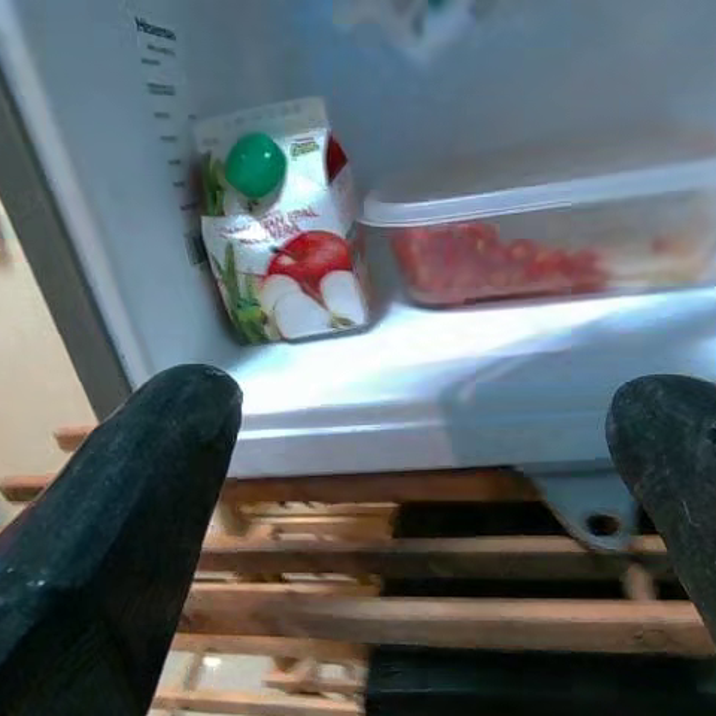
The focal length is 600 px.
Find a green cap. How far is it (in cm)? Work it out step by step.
Position in the image: (255, 164)
Endpoints: (234, 186), (276, 145)
Apparent size = √((276 − 234)² + (186 − 145)²) = 59 px
True size ≈ 2.6 cm
Depth = focal length × true size ÷ apparent size = 600 × 2.6 ÷ 59 = 26.4 cm
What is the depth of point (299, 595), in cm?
21.6
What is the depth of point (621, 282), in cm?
26.5
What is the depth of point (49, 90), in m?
0.205
